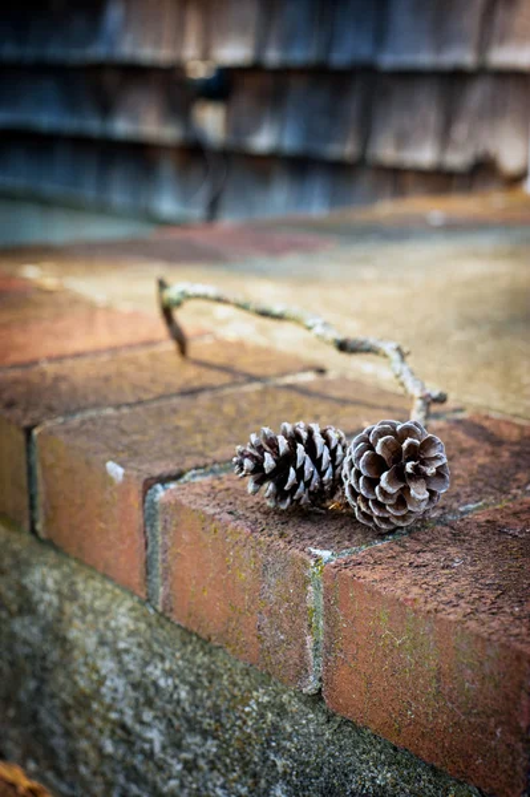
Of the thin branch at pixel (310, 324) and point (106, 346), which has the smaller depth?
The thin branch at pixel (310, 324) is the nearer one.
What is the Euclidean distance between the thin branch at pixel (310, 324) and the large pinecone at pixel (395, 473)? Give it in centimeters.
Looks like 18.7 centimeters.
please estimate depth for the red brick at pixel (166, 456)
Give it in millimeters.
That's 713 millimeters.
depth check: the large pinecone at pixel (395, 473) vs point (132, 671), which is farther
Point (132, 671) is further.
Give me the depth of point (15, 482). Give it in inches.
Maybe 30.9 inches.
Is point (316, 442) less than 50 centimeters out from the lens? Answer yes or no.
no
